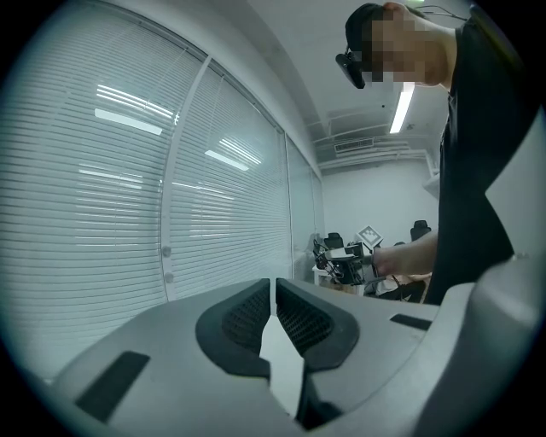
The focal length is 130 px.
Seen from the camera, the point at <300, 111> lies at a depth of 90.2 in.
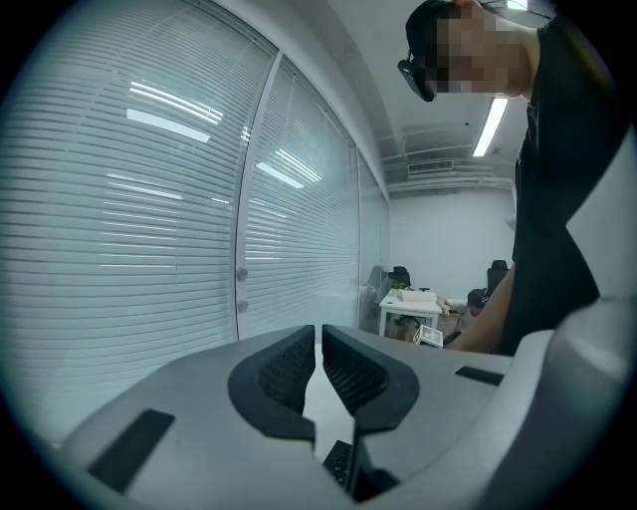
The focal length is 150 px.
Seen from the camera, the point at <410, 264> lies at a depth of 128.6 in.
